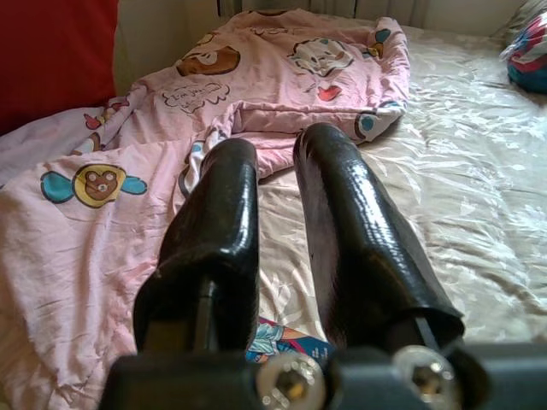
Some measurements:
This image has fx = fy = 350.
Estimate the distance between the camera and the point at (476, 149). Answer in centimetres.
71
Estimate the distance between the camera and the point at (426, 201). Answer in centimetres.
59
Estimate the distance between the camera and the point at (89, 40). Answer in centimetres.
64
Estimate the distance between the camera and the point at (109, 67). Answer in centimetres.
75
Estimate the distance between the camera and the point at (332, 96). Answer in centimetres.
80
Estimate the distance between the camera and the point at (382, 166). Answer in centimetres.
66
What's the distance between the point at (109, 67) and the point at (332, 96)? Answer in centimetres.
50
